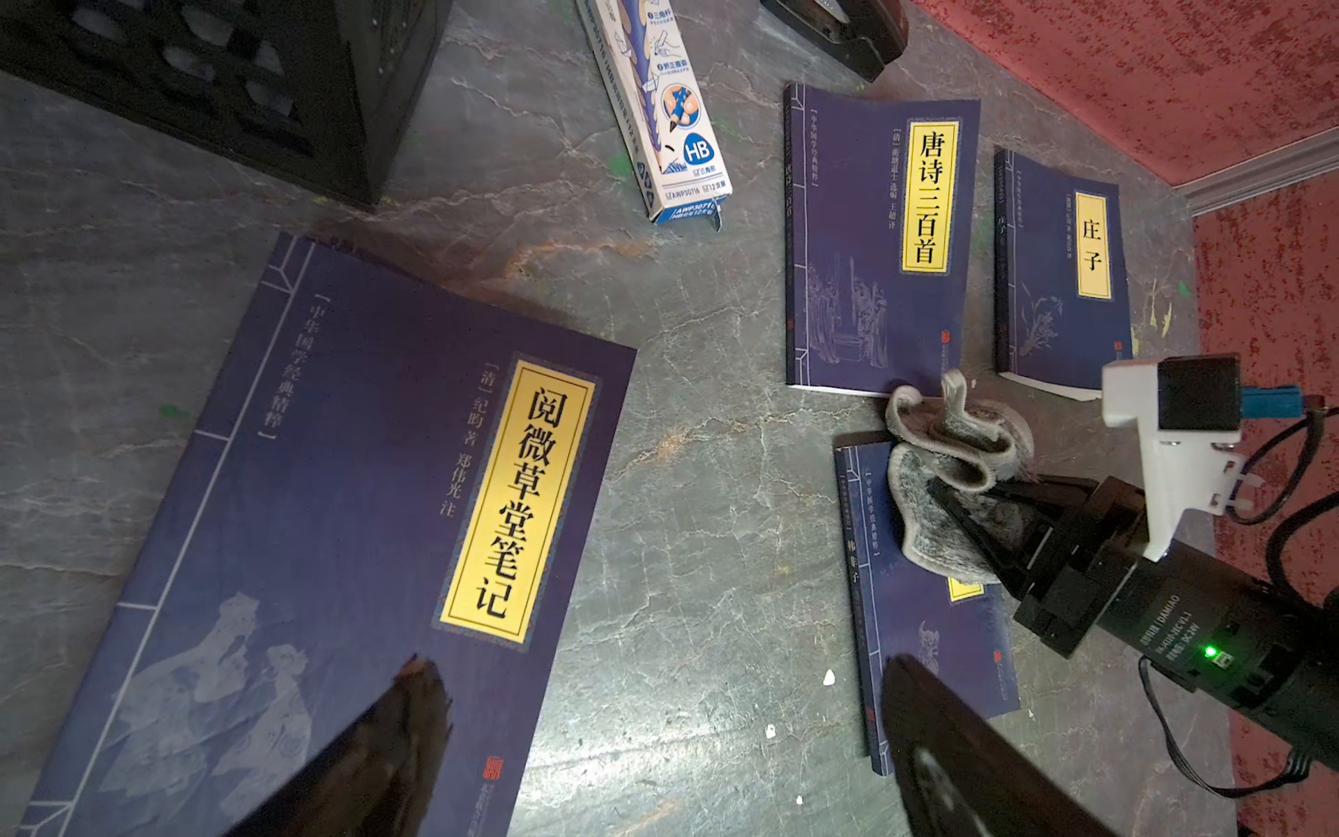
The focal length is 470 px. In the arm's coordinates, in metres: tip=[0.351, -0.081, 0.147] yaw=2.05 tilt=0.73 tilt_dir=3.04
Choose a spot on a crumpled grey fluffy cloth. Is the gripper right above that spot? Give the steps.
Crumpled grey fluffy cloth: pixel (949, 471)
Spot straight below the gripper: (563, 593)
Gap right in the picture ≈ 0.246 m
Gap up in the picture ≈ 0.040 m
Picture right, in the arm's axes = (cos(yaw), sin(yaw)) = (cos(2.05), sin(2.05)) = (-0.461, 0.887)
Picture up, in the arm's axes = (-sin(yaw), cos(yaw)) = (-0.887, -0.461)
Move = gap right · picture right + gap up · picture up = 0.246 · (-0.461, 0.887) + 0.040 · (-0.887, -0.461) = (-0.149, 0.200) m
Target = tip + move = (0.351, -0.081) + (-0.149, 0.200) = (0.202, 0.119) m
Length of the move = √((-0.149)² + 0.200²) = 0.249 m
Lined up (within 0.02 m)? 0.249 ≥ 0.02, so no
